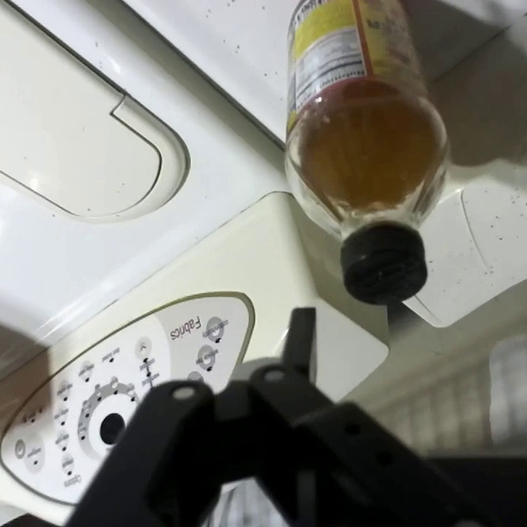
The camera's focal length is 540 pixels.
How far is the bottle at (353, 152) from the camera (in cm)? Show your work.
Real size ≈ 6.1 cm
Opposite edges: (286, 152), (448, 152)
Size in pixels = 448 - 286 = 162 px
Distance = focal length · real size / size in pixels = 540 · 6.1 / 162 = 20.3 cm
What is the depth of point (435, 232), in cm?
34.1
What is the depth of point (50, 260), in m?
0.44
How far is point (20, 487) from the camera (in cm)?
52.4
